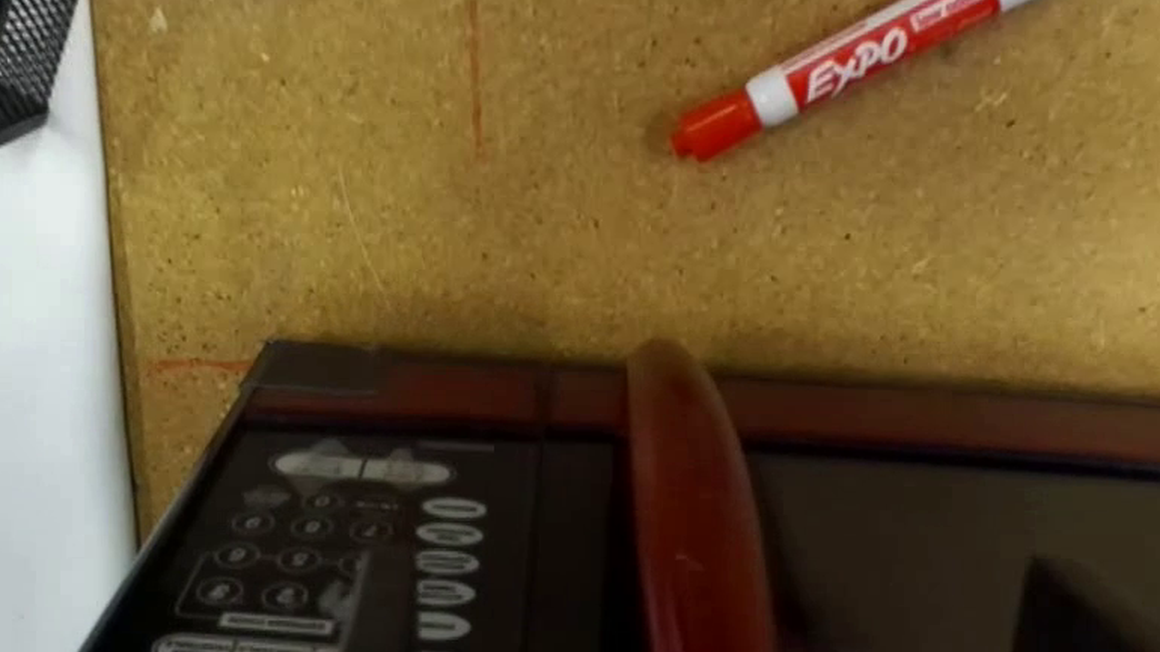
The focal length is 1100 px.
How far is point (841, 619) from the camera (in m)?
0.276
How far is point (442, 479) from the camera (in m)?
0.312
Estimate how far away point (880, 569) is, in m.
0.294
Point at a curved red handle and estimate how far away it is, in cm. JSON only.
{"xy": [695, 515], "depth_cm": 22.8}
